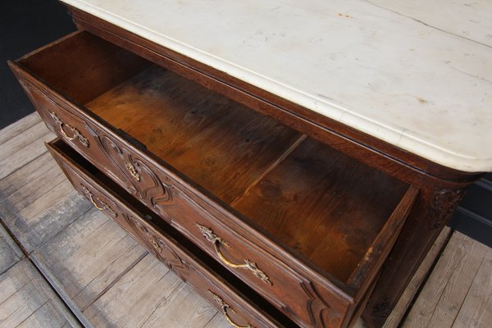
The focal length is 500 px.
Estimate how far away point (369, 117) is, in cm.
79.7
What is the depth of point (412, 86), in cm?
83.6
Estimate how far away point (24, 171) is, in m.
1.648
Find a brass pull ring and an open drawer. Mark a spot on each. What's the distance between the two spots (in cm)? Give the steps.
Brass pull ring: pixel (228, 262), depth: about 94.8 cm
Open drawer: pixel (224, 175), depth: about 116.5 cm
Difference in the image plane: about 16.0 cm
Depth difference = 116.5 - 94.8 = 21.7 cm
Straight-line distance = sqrt(difference in the image plane^2 + depth difference^2) = sqrt(16.0^2 + 21.7^2) = 27.0 cm
